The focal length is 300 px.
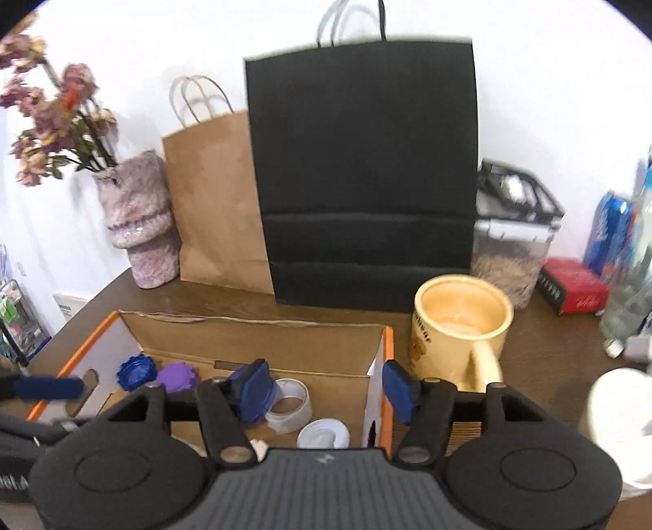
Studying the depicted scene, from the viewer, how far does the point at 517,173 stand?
1.000ft

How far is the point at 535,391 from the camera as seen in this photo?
0.800 feet

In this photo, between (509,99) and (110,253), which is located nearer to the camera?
(509,99)

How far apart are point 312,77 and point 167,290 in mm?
416

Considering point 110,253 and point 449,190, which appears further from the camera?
point 110,253

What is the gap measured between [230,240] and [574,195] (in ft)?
1.75

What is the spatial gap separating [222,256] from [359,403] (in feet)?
1.01

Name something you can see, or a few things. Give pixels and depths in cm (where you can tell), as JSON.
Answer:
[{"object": "black bag", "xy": [363, 171], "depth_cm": 30.1}, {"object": "tape roll", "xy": [291, 402]}, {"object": "food container", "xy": [514, 245], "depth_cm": 30.1}, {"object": "brown bag", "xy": [212, 204], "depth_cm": 41.6}, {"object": "vase", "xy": [139, 220], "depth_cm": 42.4}, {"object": "yellow mug", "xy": [461, 322], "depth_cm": 29.1}]

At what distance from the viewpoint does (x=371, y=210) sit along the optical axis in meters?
0.32

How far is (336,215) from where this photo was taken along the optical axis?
1.105 feet

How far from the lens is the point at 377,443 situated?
17.6cm

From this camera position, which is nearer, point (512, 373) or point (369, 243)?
point (512, 373)

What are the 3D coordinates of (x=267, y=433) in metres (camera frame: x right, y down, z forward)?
(-0.054, 0.125, 0.250)

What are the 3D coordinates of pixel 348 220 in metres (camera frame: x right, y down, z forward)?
(0.024, -0.082, 0.336)

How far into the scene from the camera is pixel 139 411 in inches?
2.93

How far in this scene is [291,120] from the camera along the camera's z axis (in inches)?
11.40

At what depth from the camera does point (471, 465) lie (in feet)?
0.16

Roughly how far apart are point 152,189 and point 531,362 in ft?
1.96
